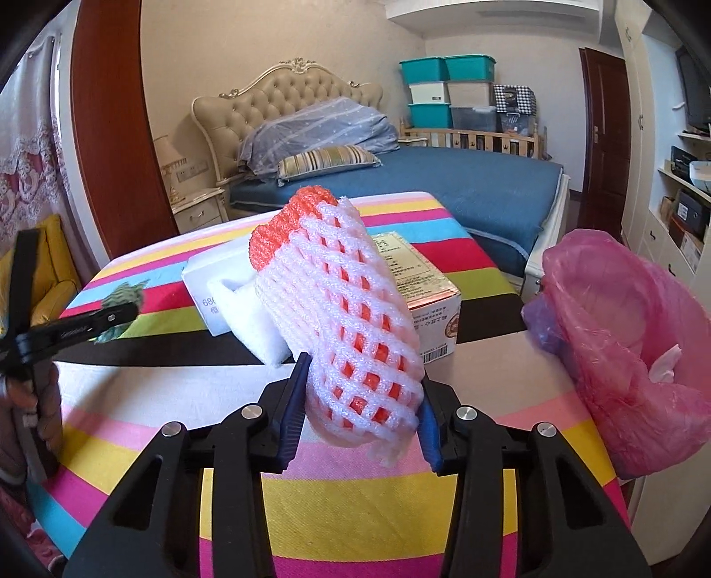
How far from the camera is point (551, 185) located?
101.3 centimetres

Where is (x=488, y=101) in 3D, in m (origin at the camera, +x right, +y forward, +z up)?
(1.447, 2.220, 2.124)

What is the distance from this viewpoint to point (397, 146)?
7.026 ft

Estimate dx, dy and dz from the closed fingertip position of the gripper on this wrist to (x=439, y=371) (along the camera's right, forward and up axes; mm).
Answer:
(50, 32, -12)

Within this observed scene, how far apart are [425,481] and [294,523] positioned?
0.067m

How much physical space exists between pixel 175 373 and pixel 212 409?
0.061m

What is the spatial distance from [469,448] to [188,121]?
88.55 inches

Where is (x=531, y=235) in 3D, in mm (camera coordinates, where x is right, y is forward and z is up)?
(499, 660, 167)

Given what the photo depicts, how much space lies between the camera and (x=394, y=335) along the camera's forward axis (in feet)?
0.309

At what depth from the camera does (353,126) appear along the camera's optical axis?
1771 mm

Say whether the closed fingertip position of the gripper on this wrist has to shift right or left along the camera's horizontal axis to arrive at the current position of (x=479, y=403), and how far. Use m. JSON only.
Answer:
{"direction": "right", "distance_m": 0.069}

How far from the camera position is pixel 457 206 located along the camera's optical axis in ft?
2.517

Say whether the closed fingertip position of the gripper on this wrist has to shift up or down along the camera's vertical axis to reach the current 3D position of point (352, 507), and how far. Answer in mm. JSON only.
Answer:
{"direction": "down", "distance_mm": 64}

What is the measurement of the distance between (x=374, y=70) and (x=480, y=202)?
112.54 inches

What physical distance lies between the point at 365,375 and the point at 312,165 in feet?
4.679

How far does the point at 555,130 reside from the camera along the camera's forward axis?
93.92 inches

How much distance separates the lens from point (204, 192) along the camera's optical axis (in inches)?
61.42

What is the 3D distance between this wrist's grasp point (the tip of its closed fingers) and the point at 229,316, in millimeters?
109

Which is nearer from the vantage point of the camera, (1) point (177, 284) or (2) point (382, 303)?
(2) point (382, 303)

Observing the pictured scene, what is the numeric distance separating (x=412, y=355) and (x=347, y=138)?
2029 mm

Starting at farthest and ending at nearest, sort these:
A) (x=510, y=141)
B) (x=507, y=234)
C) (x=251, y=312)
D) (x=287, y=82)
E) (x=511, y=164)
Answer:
(x=510, y=141) → (x=287, y=82) → (x=511, y=164) → (x=507, y=234) → (x=251, y=312)

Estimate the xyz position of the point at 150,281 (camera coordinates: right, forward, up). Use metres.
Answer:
(-0.323, 0.337, 0.019)

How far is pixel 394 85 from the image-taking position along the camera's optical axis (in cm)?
269.4

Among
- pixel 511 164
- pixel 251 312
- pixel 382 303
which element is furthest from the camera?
pixel 511 164

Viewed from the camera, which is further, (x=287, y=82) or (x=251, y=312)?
(x=287, y=82)

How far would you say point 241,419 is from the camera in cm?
7.1

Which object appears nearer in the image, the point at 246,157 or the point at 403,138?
the point at 246,157
